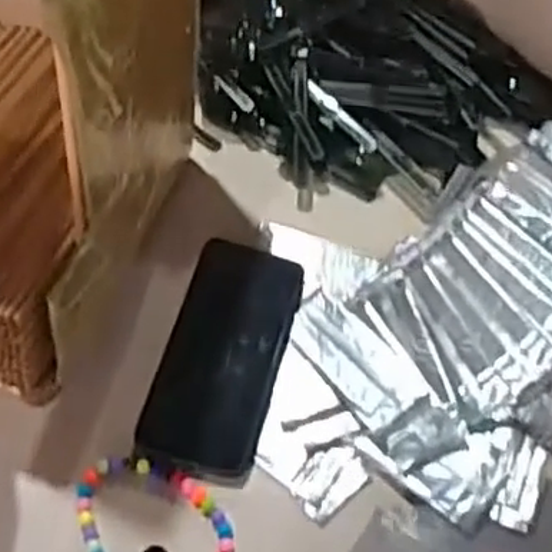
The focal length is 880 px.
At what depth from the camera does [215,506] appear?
58.7cm

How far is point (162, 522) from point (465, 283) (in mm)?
254

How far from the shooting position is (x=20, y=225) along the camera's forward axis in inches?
21.73

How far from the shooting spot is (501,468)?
58.3 centimetres

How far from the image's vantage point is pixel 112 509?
1.901ft

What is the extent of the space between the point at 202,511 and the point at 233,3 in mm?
422

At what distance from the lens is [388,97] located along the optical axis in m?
0.719

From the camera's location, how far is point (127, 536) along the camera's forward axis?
22.50 inches

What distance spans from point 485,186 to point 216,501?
281 mm

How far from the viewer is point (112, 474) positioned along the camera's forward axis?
1.939 ft

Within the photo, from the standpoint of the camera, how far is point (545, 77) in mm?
760

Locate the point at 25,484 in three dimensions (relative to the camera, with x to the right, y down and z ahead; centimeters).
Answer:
(-16.5, 13.5, 58.8)

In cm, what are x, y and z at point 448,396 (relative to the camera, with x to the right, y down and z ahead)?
(11.3, 7.8, 59.5)

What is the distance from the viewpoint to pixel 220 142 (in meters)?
0.727

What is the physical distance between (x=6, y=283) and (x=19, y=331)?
0.095 feet

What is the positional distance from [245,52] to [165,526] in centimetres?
36.3

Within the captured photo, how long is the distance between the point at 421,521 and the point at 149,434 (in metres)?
0.185

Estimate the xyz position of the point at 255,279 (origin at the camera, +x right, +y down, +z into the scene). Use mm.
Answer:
(-16, 2, 643)
